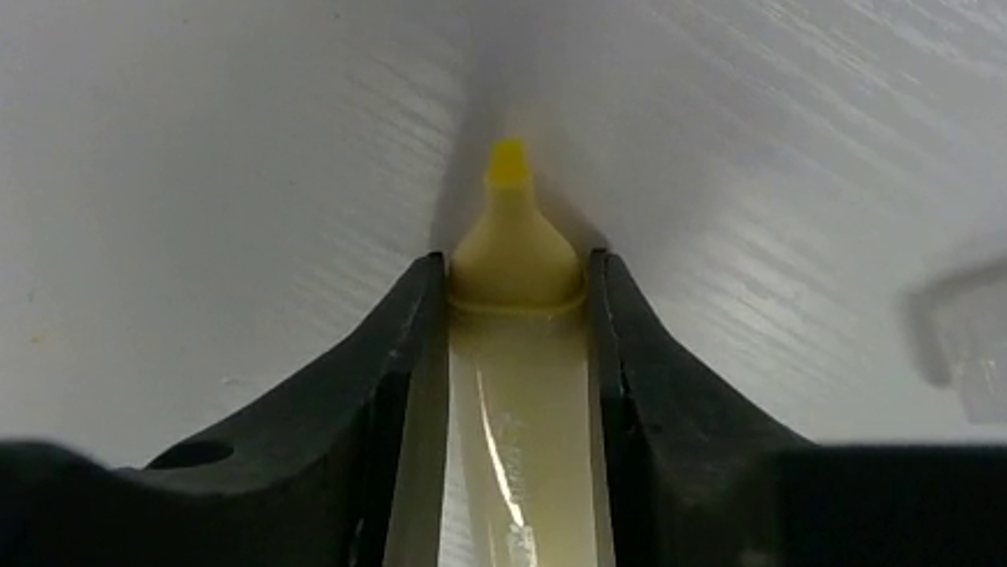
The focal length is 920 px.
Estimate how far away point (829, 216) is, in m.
0.142
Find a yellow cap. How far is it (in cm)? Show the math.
Position in the image: (512, 264)
Opposite edges: (517, 140), (517, 313)
Apparent size = 313 − 140 = 173 px
Actual size ≈ 2.7 cm
Depth = focal length × actual size / apparent size = 920 × 2.7 / 173 = 14.4 cm
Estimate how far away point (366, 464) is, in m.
0.080
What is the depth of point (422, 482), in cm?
10.6
